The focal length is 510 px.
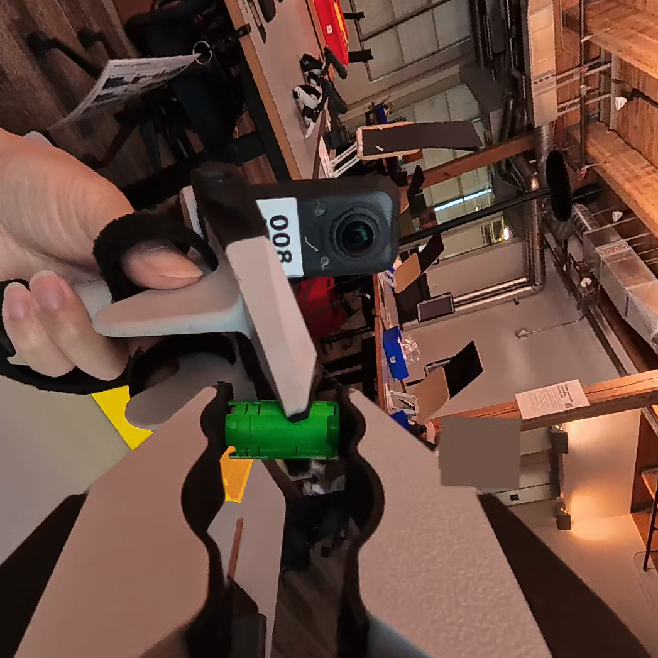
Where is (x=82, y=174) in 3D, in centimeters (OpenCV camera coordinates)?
(-9.3, -5.4, 19.9)

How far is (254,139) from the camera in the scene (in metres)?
1.724

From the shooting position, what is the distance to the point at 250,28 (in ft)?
5.077

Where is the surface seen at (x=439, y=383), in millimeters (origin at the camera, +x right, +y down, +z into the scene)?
(589, 339, 2820)

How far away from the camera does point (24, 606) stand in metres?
0.063

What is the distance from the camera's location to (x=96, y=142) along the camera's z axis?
2.044 m

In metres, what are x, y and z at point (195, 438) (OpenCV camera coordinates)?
(-0.029, 0.024, 0.104)

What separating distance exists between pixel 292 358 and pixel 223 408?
2.2cm

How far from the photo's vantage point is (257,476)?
91.7cm

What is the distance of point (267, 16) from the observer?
179.6cm

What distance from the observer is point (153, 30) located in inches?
72.25

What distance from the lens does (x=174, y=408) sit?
0.552ft

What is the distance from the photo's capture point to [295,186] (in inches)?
10.37
